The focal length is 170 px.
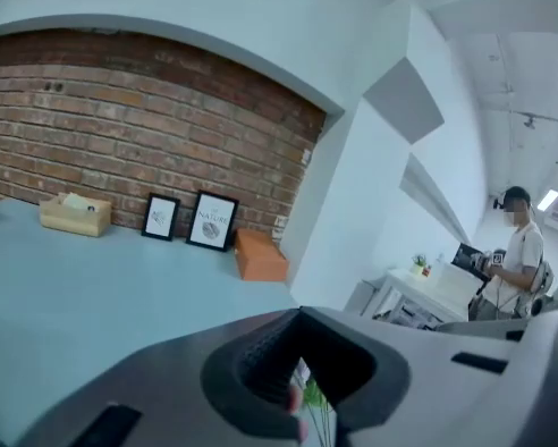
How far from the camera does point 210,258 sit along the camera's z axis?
0.574 m

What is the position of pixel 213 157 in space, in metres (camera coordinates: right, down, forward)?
(-0.242, -0.241, 0.591)

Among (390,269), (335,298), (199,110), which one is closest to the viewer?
(199,110)

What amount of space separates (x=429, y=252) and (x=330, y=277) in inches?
76.22

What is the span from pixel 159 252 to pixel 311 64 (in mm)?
806

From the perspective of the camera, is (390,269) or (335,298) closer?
(335,298)

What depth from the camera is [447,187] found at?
107.9 centimetres

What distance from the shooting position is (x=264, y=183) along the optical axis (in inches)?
27.41

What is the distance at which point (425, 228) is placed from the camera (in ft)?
4.640

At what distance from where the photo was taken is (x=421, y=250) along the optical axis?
1.535 metres

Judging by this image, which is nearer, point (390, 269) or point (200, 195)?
point (200, 195)

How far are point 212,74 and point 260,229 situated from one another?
64.3 centimetres

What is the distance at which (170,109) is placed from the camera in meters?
0.478

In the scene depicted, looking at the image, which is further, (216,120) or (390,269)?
(390,269)

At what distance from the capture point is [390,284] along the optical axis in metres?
0.984

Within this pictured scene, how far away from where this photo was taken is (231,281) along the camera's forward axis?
19.36 inches

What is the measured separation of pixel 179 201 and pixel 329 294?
76.8 cm

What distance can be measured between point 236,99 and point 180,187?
0.380m

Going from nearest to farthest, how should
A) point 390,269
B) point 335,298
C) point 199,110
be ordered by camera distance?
point 199,110
point 335,298
point 390,269

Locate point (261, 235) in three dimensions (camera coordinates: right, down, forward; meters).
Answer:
(-0.075, 0.051, 0.728)

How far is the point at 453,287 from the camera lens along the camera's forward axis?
0.778m

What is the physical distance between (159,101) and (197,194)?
35.9 cm

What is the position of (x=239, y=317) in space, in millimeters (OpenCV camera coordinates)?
(-95, 219, 372)
